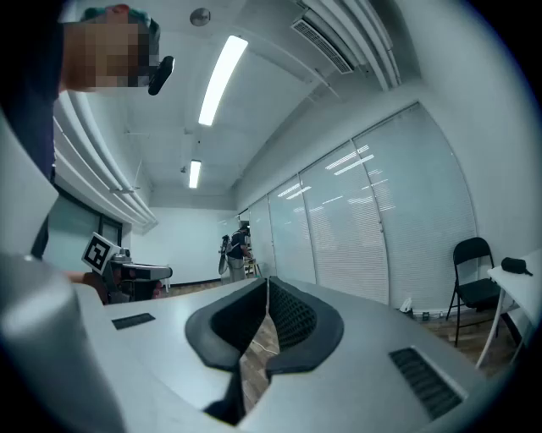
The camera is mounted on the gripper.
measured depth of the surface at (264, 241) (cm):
331
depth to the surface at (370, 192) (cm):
138
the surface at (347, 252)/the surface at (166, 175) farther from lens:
surface at (166, 175)
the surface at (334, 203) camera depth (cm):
181
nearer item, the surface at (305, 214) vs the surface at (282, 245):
surface at (305, 214)
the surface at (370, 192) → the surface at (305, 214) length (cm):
113
